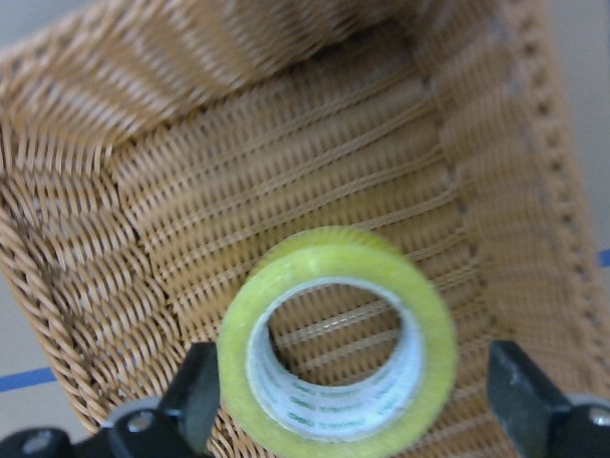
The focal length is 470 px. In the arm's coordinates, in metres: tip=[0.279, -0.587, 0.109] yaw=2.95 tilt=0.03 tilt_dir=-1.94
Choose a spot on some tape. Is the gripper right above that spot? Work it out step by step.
Tape: at (316, 426)
Spot straight below the gripper: (343, 276)
Offset right in the image ≈ -0.016 m
Offset up in the image ≈ -0.071 m
Image right, in the arm's axes = (cos(yaw), sin(yaw)) = (cos(2.95), sin(2.95)) = (-0.982, 0.190)
Image up, in the arm's axes = (-sin(yaw), cos(yaw)) = (-0.190, -0.982)
Move = offset right · image right + offset up · image up = -0.016 · (-0.982, 0.190) + (-0.071) · (-0.190, -0.982) = (0.029, 0.067) m
Goal = tip + move = (0.279, -0.587) + (0.029, 0.067) = (0.308, -0.520) m
Distance to move = √(0.029² + 0.067²) = 0.073 m
Lined up (within 0.02 m)? 0.073 ≥ 0.02, so no
